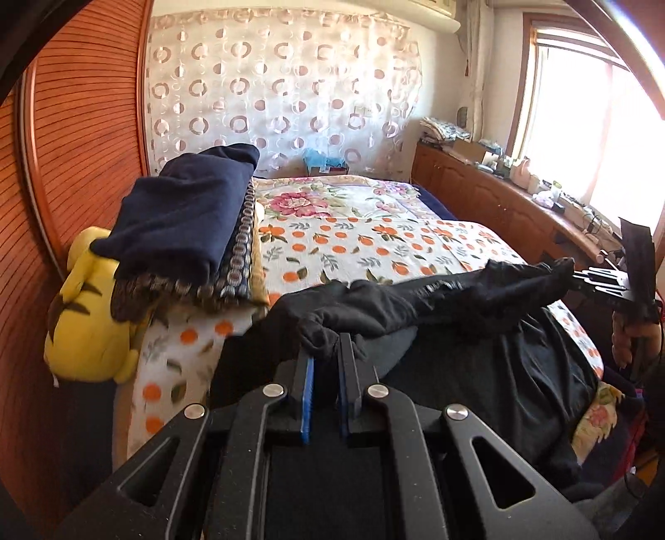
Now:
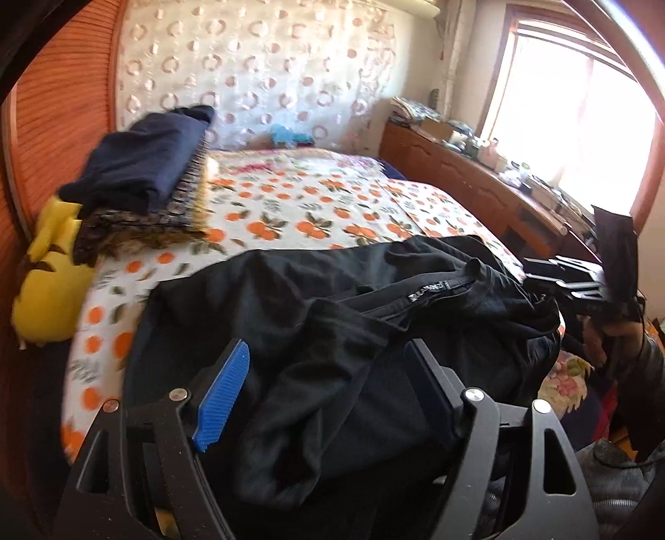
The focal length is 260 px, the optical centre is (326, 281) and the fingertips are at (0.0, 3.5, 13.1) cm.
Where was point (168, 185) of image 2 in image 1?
[222, 251]
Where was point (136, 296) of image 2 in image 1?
[195, 373]
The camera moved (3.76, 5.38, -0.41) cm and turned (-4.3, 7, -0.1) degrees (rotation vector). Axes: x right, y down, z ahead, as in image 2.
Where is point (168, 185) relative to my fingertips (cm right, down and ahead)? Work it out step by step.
Same point in image 1: (222, 251)
Lens distortion: too large to triangulate
Depth by eye ≈ 21.9 cm
Right of the camera ≈ -16.4 cm
Down from the camera ≈ -10.0 cm
Offset = (right, down, depth) - fingertips = (-16.4, -10.0, 21.9) - (0.0, 3.5, 13.1) = (-16.4, -13.5, 8.8) cm
Between the fingers? no
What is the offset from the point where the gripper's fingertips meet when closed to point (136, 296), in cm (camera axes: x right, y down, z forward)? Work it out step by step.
Same point in image 1: (195, 373)
Lens distortion: too large to triangulate
Depth by eye ≈ 19.4 cm
Right of the camera ≈ -17.7 cm
Down from the camera ≈ 1.5 cm
Offset = (right, down, depth) - fingertips = (-17.7, 1.5, 19.4) - (0.0, 3.5, 13.1) = (-17.7, -2.0, 6.3) cm
Between the fingers? no
